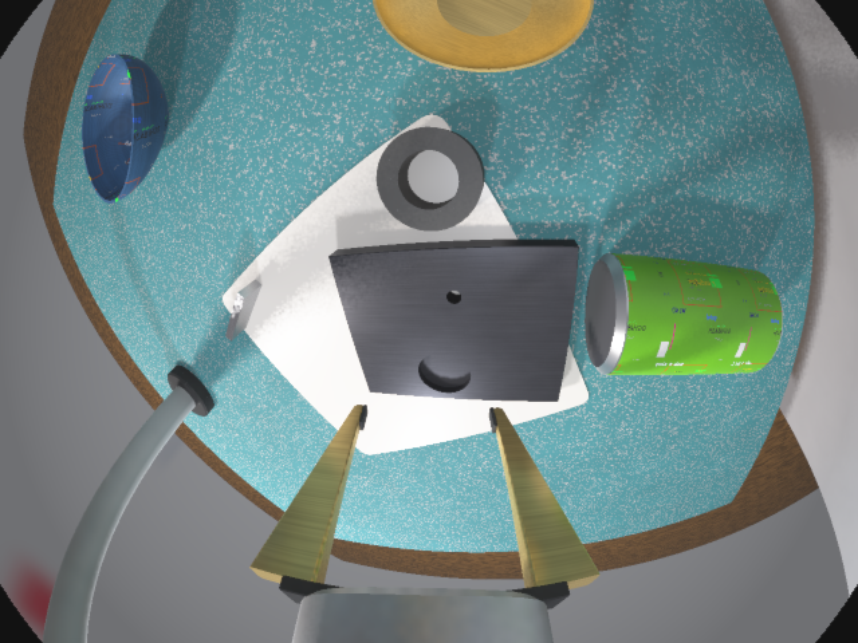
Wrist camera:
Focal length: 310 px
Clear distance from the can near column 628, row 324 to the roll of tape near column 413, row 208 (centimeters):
7.2 cm
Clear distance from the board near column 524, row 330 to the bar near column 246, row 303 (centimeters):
8.3 cm
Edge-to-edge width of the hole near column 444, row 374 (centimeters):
3.9 cm
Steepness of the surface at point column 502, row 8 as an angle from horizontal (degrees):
0 degrees
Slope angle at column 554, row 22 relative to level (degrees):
38 degrees
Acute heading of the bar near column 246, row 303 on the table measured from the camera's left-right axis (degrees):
51 degrees
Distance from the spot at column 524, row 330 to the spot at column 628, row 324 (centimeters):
7.6 cm
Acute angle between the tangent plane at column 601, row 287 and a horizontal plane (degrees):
90 degrees
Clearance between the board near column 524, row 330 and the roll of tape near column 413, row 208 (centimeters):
1.2 cm
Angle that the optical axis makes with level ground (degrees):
55 degrees
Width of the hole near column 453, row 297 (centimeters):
0.9 cm
